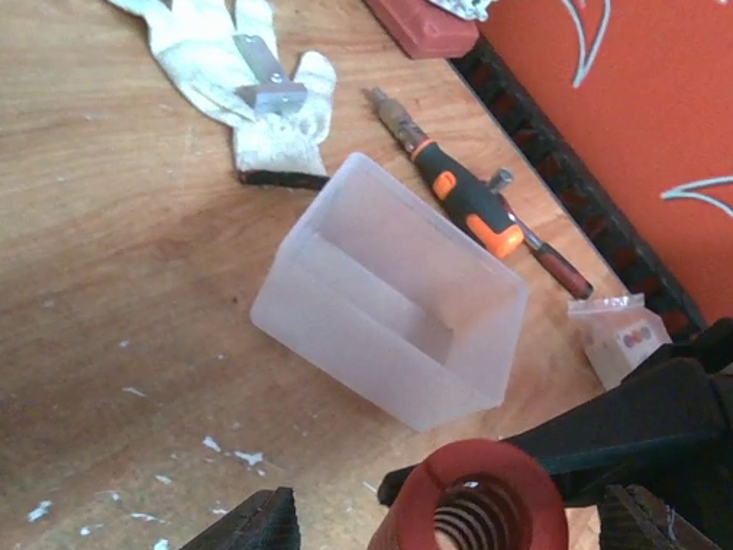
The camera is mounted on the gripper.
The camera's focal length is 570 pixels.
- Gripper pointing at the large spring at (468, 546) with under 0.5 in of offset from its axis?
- no
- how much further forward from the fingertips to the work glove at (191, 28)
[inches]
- 14.8 in
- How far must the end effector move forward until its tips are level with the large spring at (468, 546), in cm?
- 1.7 cm
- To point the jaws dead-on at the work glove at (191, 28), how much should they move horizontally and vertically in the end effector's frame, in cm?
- left by 18.6 cm, up by 8.4 cm
